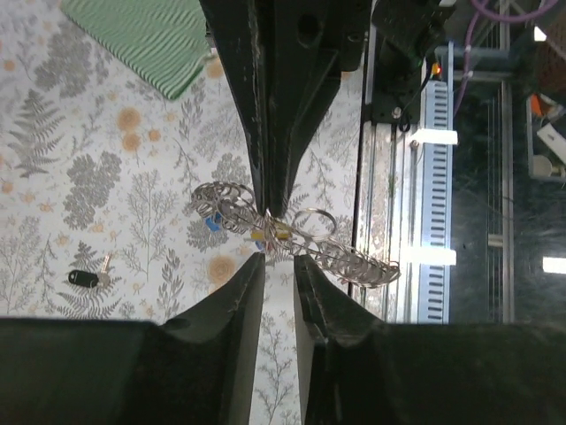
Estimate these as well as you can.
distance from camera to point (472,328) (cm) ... 3
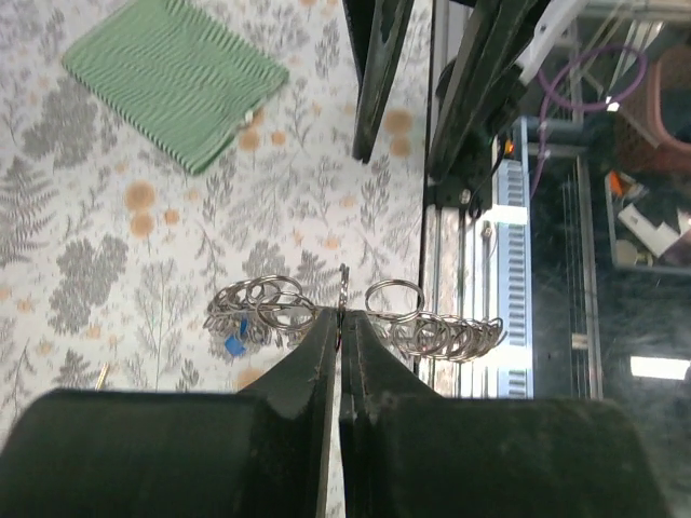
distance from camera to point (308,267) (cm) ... 51
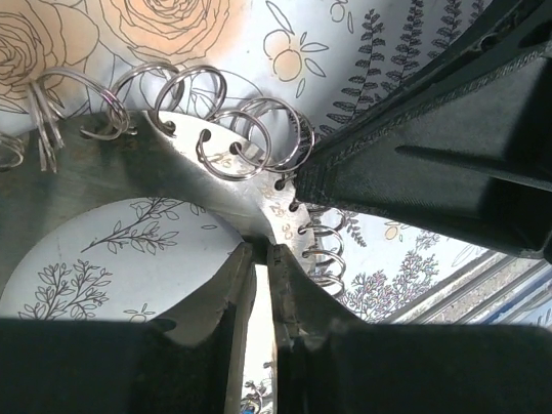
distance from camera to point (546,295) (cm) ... 31
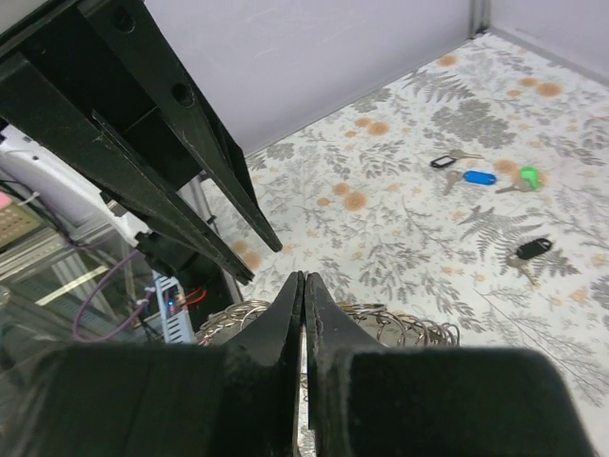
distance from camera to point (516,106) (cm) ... 65
